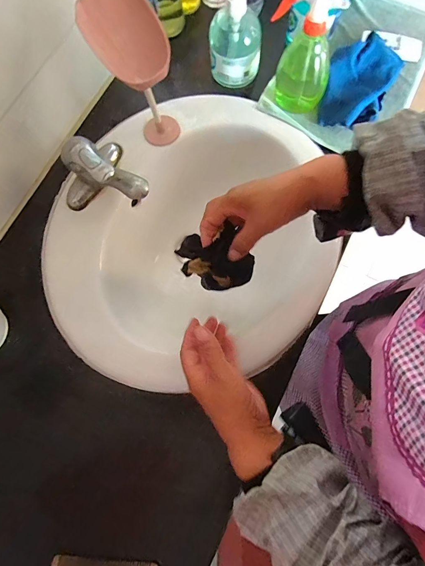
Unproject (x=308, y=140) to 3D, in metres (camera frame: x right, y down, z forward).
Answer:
(0.163, -0.239, 0.524)

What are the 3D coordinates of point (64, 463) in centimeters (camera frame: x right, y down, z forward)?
(-23.4, 28.7, 51.4)

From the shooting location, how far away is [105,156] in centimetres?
52.9

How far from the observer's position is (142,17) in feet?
1.280

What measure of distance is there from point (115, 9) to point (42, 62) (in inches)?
5.97

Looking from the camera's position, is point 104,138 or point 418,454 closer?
point 418,454

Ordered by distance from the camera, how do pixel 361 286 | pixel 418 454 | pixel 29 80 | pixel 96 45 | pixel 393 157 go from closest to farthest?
pixel 418 454
pixel 393 157
pixel 96 45
pixel 29 80
pixel 361 286

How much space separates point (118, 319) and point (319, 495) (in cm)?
33.2

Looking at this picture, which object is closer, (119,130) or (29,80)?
(29,80)

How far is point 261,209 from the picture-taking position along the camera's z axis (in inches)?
12.91

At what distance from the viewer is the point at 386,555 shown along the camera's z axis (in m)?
0.249

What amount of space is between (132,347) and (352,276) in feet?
3.592

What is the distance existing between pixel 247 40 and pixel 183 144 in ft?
0.624

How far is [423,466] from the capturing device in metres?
0.209

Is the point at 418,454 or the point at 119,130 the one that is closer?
the point at 418,454

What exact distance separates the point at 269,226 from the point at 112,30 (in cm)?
32.3

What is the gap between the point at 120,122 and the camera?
54.1 centimetres

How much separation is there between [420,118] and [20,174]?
52.7 centimetres

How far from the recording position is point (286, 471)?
0.281 metres

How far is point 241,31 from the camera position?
0.492 meters

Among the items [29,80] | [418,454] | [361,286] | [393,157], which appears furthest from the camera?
[361,286]

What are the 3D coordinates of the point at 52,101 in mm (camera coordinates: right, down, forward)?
(-249, -284, 495)

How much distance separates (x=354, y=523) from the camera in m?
0.260
